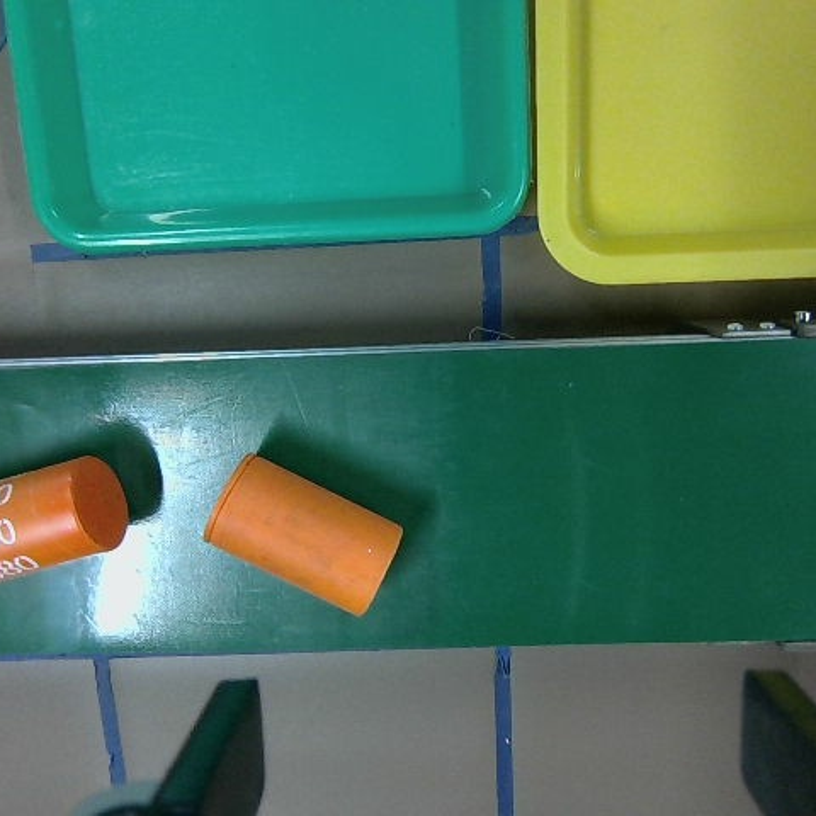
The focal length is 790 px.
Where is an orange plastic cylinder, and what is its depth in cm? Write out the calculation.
Location: (11, 527)
Endpoints: (6, 480), (32, 571)
Apparent span = sqrt((32 - 6)**2 + (571 - 480)**2) = 95 px
Real span ~ 4.4 cm
Distance = focal length * real span / apparent span = 790 * 4.4 / 95 = 36.6 cm
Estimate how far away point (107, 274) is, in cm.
43.2
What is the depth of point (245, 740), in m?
0.134
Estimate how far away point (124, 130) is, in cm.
41.3
